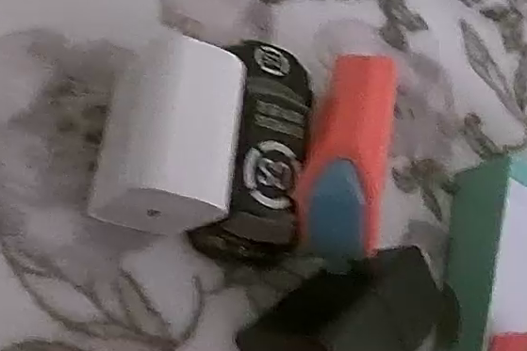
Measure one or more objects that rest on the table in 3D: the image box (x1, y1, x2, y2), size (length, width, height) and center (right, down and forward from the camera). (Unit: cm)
- white cylinder: [88, 32, 245, 235]; [4.6, 2.9, 4.0]; [-2.8, -0.8, 15.2] cm
- orange stapler: [295, 56, 397, 260]; [6.8, 2.8, 4.4]; [2.1, -0.8, 17.8] cm

